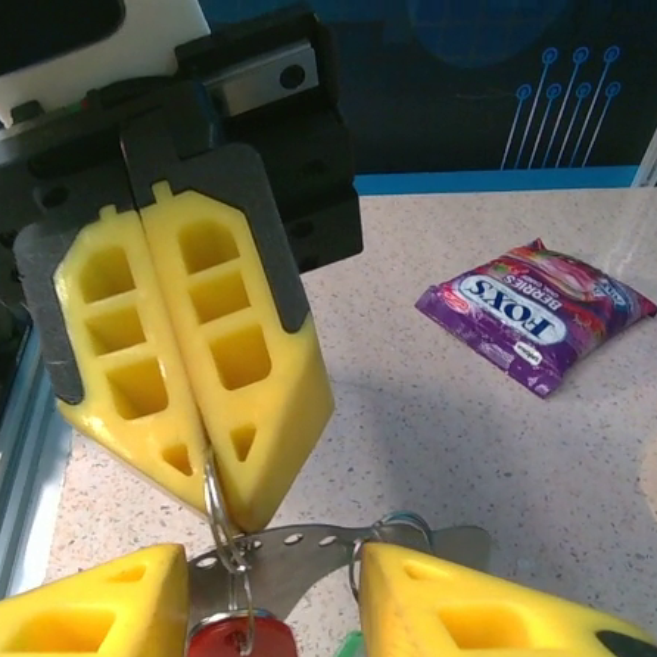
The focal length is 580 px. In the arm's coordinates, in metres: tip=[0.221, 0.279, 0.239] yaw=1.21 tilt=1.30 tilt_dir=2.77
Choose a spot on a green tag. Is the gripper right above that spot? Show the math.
Green tag: at (345, 654)
Where the gripper would land: (270, 628)
Gap right in the picture ≈ 0.044 m
Gap up in the picture ≈ 0.072 m, after correcting for the viewing angle (in raw pixels, the point is below the landing spot)
Picture right, in the arm's axes = (cos(yaw), sin(yaw)) = (cos(1.21), sin(1.21)) = (0.353, 0.936)
Picture up, in the arm's axes = (-sin(yaw), cos(yaw)) = (-0.936, 0.353)
Move = gap right × picture right + gap up × picture up = 0.044 × (0.353, 0.936) + 0.072 × (-0.936, 0.353) = (-0.052, 0.067) m
Target = tip + move = (0.221, 0.279) + (-0.052, 0.067) = (0.169, 0.346) m
Distance to move = √((-0.052)² + 0.067²) = 0.085 m
Lined up (within 0.02 m)? 0.085 ≥ 0.02, so no
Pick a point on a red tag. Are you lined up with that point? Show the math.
Red tag: at (242, 654)
Where the gripper would land: (270, 628)
Gap right in the picture ≈ -0.006 m
Gap up in the picture ≈ -0.002 m
Picture right, in the arm's axes = (cos(yaw), sin(yaw)) = (cos(1.21), sin(1.21)) = (0.353, 0.936)
Picture up, in the arm's axes = (-sin(yaw), cos(yaw)) = (-0.936, 0.353)
Move = gap right × picture right + gap up × picture up = -0.006 × (0.353, 0.936) + (-0.002) × (-0.936, 0.353) = (0.000, -0.006) m
Target = tip + move = (0.221, 0.279) + (0.000, -0.006) = (0.221, 0.273) m
Distance to move = √(0.000² + (-0.006)²) = 0.006 m
Lined up (within 0.02 m)? 0.006 < 0.02, so yes
